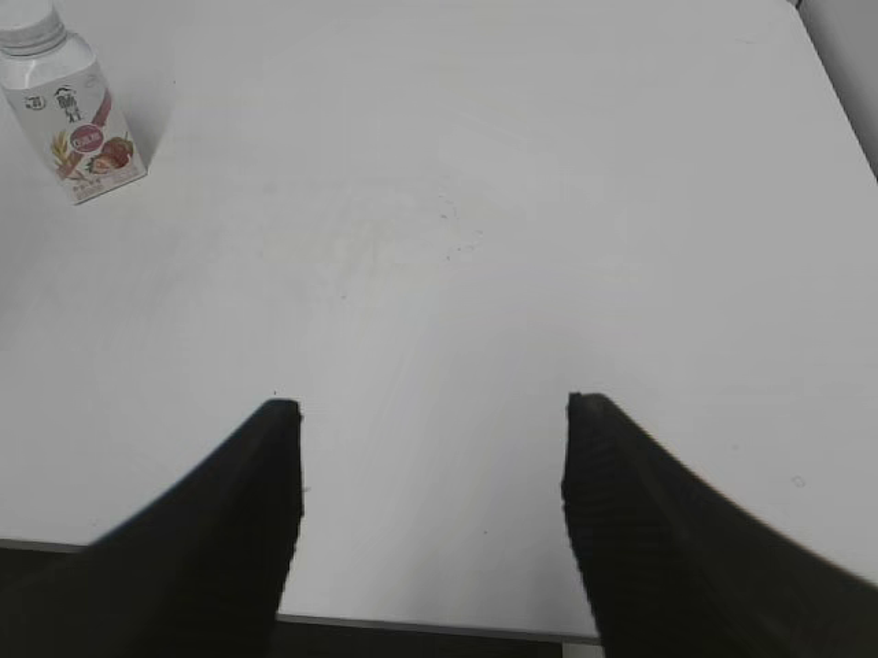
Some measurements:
I want to touch the bottle at [70, 121]. How should I move, in my own frame? Measure in millimeters. Answer in a sentence.
Answer:
Go 210 mm to the left, 6 mm up and 316 mm forward.
